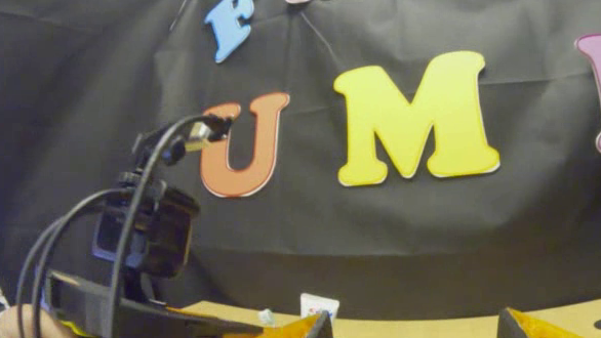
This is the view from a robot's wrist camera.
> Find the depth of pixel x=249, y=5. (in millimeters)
1072 mm
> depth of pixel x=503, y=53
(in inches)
23.0 in
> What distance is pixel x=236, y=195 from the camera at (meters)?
0.923 m
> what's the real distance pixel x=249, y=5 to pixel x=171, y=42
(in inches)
17.3 in
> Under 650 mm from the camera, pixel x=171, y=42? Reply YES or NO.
NO
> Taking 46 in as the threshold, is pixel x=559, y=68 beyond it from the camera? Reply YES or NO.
NO
